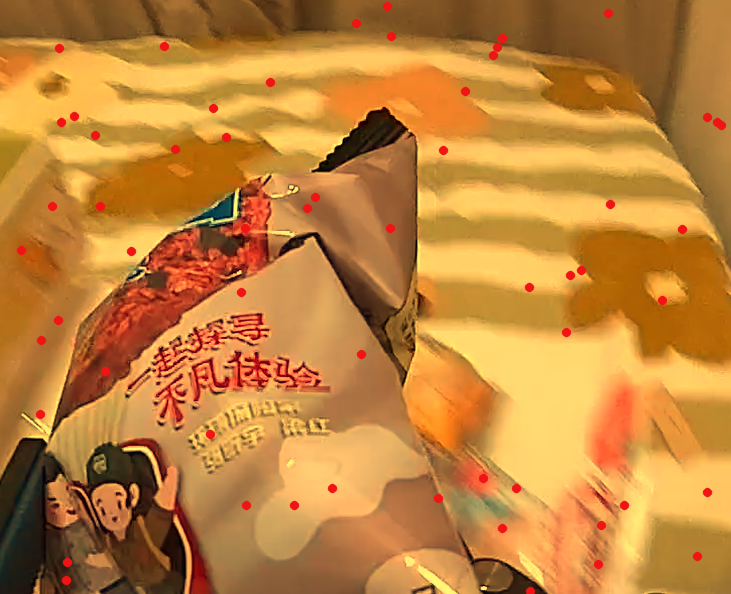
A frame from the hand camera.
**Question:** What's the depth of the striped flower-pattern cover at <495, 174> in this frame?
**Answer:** 36.4 in

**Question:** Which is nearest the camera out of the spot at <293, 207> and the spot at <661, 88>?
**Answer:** the spot at <293, 207>

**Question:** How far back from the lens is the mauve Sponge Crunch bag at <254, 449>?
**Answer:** 3.0 in

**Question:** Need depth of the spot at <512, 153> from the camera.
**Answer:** 38.0 in

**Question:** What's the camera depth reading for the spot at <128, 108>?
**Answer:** 42.4 in

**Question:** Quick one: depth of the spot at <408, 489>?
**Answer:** 2.8 in

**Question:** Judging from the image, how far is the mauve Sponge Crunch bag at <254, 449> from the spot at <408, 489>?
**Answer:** 0.8 in

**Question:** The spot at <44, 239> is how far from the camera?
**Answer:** 15.7 in

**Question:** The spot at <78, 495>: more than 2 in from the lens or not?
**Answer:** yep

